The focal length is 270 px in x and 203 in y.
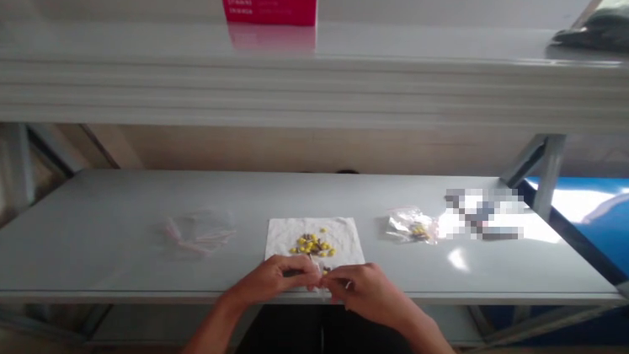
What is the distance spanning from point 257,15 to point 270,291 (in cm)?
46.1

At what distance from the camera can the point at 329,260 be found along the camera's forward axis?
1.540 ft

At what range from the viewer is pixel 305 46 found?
330 mm

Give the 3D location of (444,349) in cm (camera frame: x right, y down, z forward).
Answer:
(14.4, 25.4, 29.0)

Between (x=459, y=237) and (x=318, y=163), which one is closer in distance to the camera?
(x=459, y=237)

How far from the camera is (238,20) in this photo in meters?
0.32

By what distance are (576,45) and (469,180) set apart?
54.6cm

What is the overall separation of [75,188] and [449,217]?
890mm

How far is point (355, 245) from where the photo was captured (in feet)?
1.65

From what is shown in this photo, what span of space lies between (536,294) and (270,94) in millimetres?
570

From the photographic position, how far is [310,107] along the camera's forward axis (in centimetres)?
14.8

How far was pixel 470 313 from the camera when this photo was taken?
0.83 m

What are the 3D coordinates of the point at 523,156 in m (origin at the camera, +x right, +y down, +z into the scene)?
(0.528, -0.070, 0.661)

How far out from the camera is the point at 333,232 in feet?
1.74

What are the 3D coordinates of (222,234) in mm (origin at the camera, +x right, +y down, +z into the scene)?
(-174, 146, 517)

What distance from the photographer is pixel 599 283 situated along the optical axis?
435 millimetres

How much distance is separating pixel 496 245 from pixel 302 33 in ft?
1.91

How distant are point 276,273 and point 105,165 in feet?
2.51

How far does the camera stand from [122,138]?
843 mm
